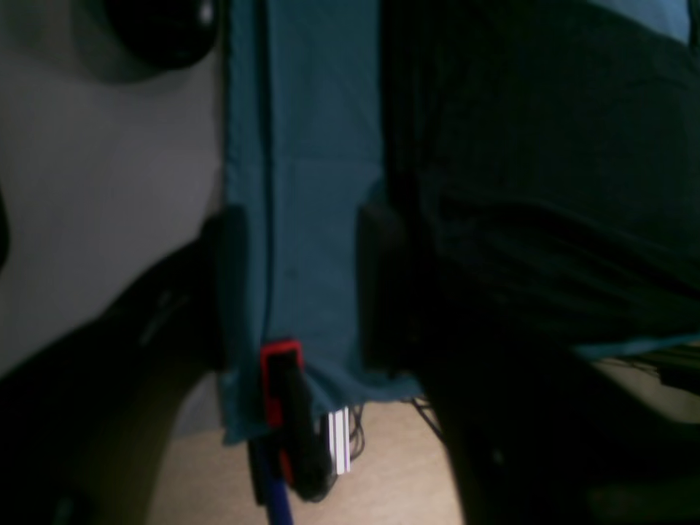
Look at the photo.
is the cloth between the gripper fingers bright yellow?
no, it's blue.

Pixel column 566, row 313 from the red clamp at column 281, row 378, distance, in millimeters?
290

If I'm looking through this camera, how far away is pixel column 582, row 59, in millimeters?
410

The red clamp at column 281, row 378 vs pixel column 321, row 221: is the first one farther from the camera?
nope

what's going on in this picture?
a dim close-up looks down past dark, blurry gripper fingers at blue and black fabric, with a red and black object by the fabric's lower edge.

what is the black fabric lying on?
it's lying on the blue fabric.

